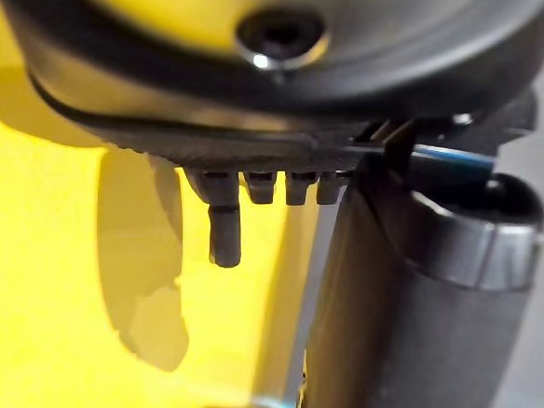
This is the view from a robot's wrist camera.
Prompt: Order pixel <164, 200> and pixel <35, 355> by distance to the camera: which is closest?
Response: Pixel <35, 355> is closer.

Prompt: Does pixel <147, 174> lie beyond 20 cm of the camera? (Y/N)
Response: N

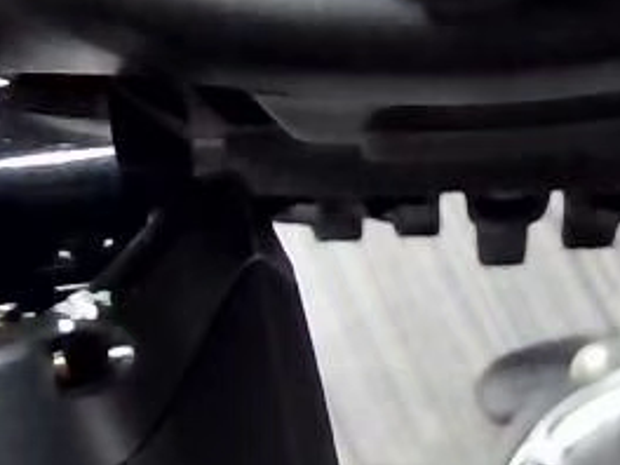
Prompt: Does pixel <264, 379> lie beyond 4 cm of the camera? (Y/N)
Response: Y

